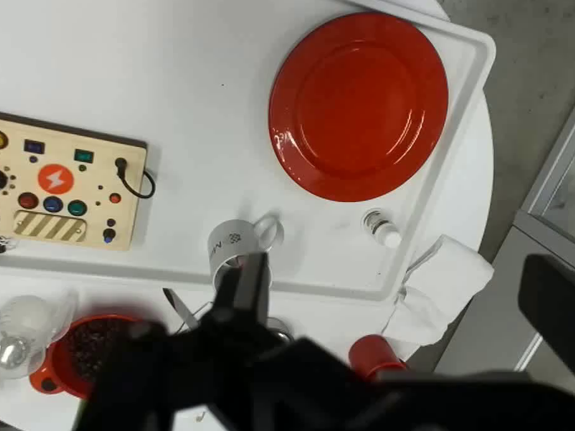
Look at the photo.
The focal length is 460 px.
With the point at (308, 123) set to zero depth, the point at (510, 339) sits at 106 cm.
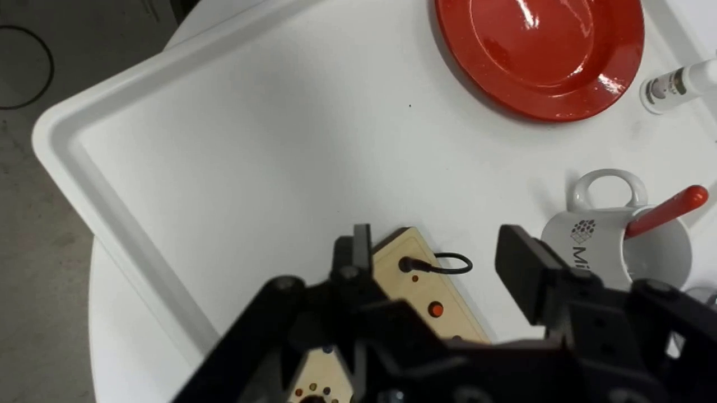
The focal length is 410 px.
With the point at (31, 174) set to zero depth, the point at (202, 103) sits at -66 cm.
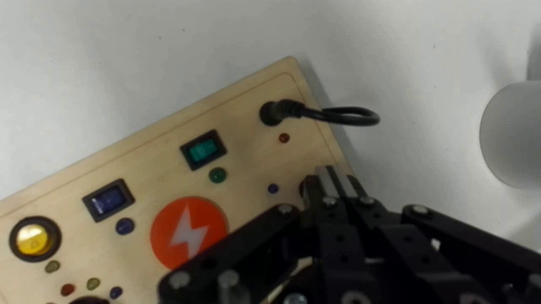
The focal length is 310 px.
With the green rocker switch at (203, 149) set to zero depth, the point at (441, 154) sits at 6 cm.
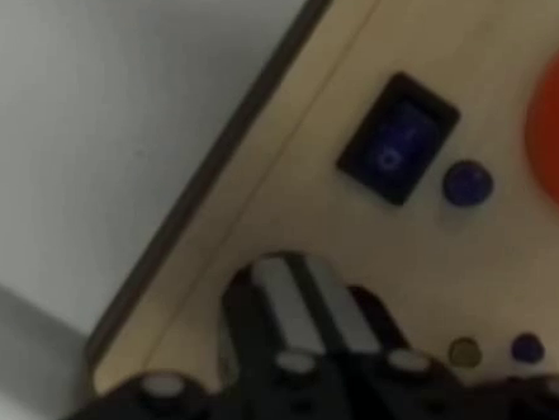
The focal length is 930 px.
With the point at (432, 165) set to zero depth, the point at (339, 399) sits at -6 cm.
